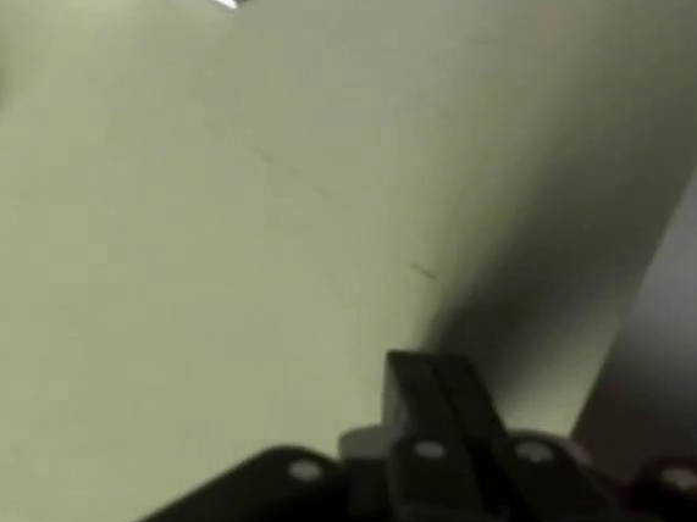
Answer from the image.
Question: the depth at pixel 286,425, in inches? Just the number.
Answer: 7

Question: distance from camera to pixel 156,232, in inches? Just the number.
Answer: 8

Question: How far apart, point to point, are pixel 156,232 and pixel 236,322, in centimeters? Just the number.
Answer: 3

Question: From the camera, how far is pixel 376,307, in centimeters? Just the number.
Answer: 20

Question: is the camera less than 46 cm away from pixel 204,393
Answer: Yes.

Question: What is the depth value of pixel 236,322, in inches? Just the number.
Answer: 8

